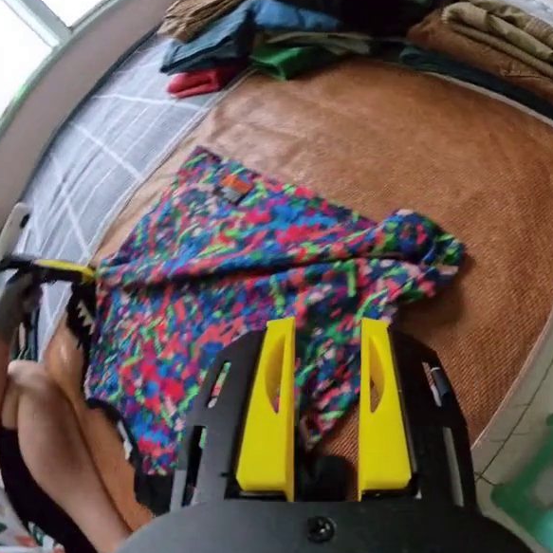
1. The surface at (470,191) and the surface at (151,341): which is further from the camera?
The more distant is the surface at (151,341).
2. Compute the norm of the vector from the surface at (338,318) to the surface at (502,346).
Roughly 21.4cm in a straight line.
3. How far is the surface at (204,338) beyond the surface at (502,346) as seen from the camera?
The surface at (204,338) sits 16.6cm further back.
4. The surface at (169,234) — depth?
It's 51.8cm away.
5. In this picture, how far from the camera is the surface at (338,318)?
About 32.4cm from the camera.
